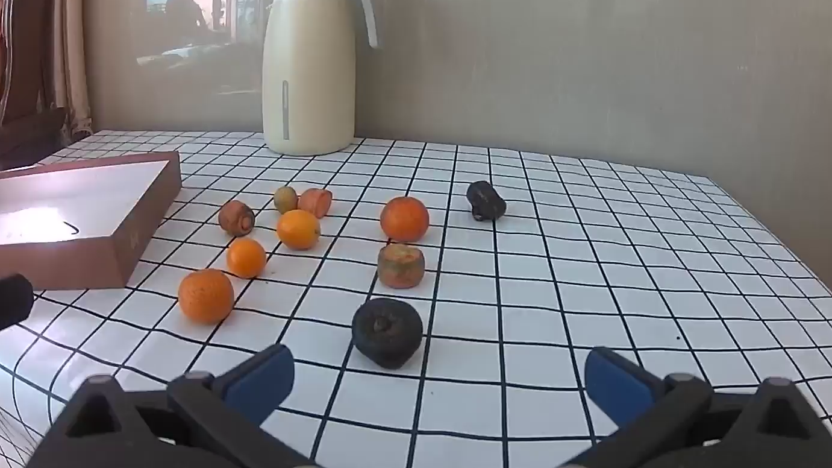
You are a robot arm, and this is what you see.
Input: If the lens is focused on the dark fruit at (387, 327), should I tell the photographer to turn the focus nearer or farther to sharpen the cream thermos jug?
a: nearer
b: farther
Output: b
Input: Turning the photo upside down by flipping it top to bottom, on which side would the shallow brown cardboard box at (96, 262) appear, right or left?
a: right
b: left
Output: b
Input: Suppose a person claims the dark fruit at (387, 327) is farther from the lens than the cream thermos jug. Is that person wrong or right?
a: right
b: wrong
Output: b
